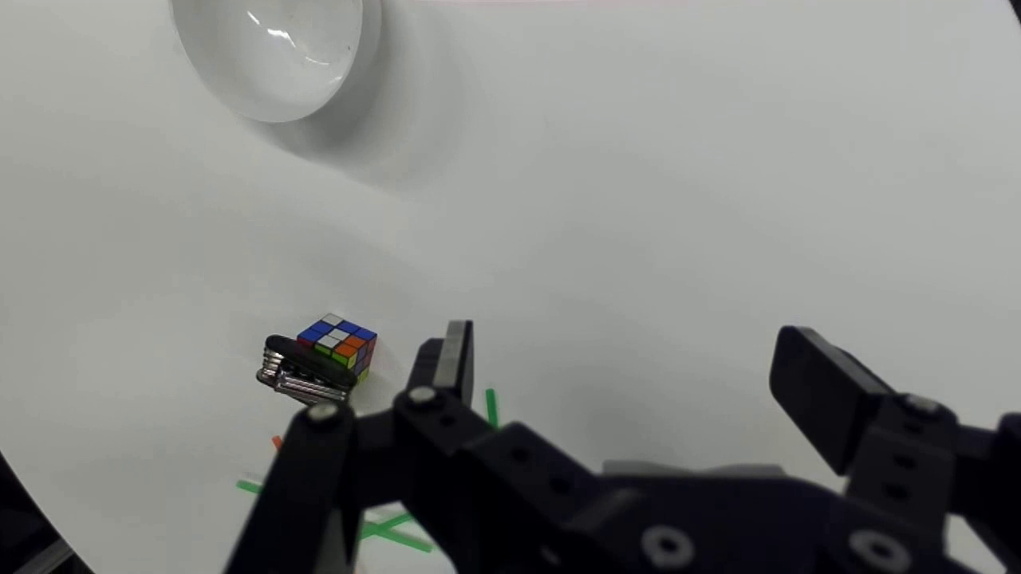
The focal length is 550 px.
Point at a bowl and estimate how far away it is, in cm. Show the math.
Pixel: (277, 50)
Opposite edges: (190, 61), (369, 61)
Size in the image = 369 - 190 = 179 px
Physical size ≈ 13.6 cm
Distance = focal length * physical size / size in the image = 550 * 13.6 / 179 = 41.8 cm
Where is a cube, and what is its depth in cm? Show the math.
Pixel: (341, 340)
Opposite edges: (314, 323), (371, 359)
Size in the image = sqrt((371 - 314)^2 + (359 - 323)^2) = 67 px
Physical size ≈ 6.2 cm
Distance = focal length * physical size / size in the image = 550 * 6.2 / 67 = 50.9 cm
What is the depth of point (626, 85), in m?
0.40
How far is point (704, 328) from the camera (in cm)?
44.8
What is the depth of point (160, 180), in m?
0.54
